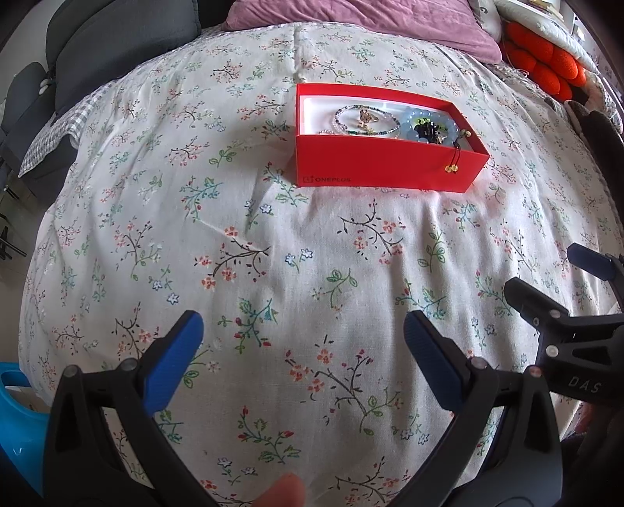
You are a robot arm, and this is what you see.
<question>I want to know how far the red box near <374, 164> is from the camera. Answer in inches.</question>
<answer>7.2 in.</answer>
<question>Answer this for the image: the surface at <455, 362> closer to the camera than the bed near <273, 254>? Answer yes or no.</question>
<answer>Yes.</answer>
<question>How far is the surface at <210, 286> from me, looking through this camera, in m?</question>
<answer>0.167 m.</answer>
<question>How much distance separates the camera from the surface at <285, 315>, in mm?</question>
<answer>155 mm.</answer>
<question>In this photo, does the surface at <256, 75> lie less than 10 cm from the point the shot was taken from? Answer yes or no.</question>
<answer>No.</answer>
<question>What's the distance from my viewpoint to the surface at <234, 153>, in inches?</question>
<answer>8.8 in.</answer>
